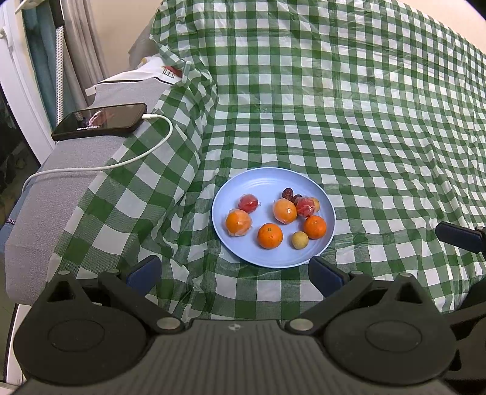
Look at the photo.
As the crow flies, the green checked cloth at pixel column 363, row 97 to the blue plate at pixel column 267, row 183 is 17.9 in.
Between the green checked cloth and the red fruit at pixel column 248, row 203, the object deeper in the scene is the green checked cloth.
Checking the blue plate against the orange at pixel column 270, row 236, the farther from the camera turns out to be the blue plate.
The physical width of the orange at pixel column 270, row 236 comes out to 1.5 in.
